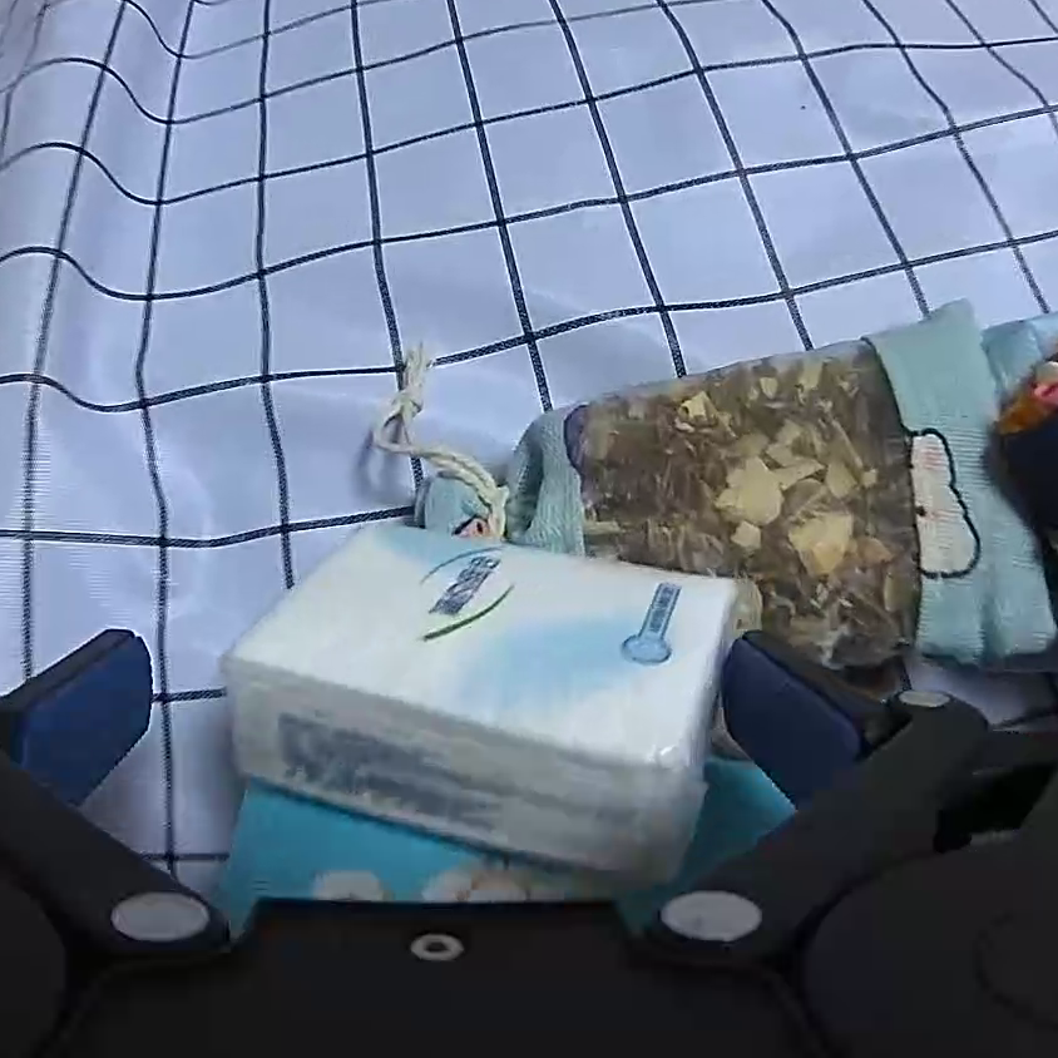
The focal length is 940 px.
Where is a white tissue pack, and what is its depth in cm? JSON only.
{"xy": [525, 701], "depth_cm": 12.3}
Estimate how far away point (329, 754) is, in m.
0.138
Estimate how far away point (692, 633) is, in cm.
12.7
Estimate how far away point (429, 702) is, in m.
0.126
